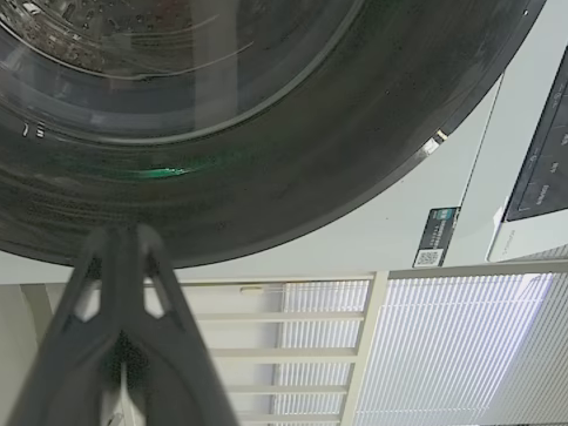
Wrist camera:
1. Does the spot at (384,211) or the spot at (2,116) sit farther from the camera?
spot at (384,211)
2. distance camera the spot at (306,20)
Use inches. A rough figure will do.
15
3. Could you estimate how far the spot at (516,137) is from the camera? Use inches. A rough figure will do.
17
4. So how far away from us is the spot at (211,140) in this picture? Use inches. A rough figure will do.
17
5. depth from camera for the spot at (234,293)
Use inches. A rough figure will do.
71
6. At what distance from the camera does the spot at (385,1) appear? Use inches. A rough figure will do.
14
